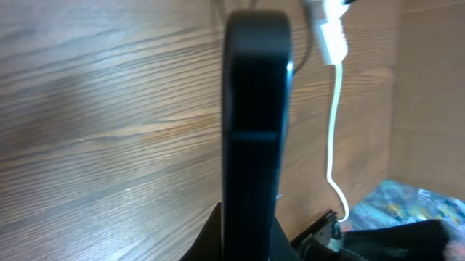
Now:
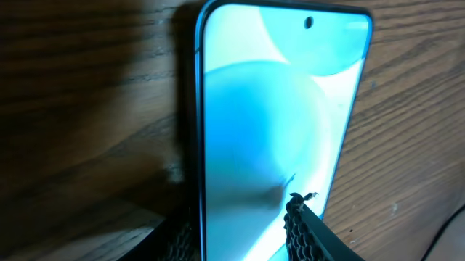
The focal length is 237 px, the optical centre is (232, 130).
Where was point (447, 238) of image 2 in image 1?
[291, 164]
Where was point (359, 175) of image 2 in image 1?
[178, 85]
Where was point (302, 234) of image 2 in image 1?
on the gripper
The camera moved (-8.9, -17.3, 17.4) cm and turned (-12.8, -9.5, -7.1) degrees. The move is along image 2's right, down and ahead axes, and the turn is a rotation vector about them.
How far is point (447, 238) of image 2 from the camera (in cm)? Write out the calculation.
In image 1: (291, 164)
Lens distortion: small
Corrected for the turn = (291, 164) rotated by (12.8, 9.5, 7.1) degrees = (332, 121)
Disparity in y = 121 - 238 = -117 px
Pixels from centre = 121 - 130 = -9 px
Depth = (focal length × move down - pixels from centre × move ahead) / disparity = (237 × (-17.3) - (-9) × 17.4) / (-117) = (-4100.1 - (-156.6)) / (-117) = -3943.5 / (-117) = 33.7 cm
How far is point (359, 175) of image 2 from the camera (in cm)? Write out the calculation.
In image 1: (178, 85)
Lens distortion: small
Corrected for the turn = (178, 85) rotated by (12.8, 9.5, 7.1) degrees = (225, 24)
Disparity in y = 24 - 175 = -151 px
Pixels from centre = 24 - 130 = -106 px
Depth = (focal length × move down - pixels from centre × move ahead) / disparity = (237 × (-17.3) - (-106) × 17.4) / (-151) = (-4100.1 - (-1844.4)) / (-151) = -2255.7 / (-151) = 14.9 cm
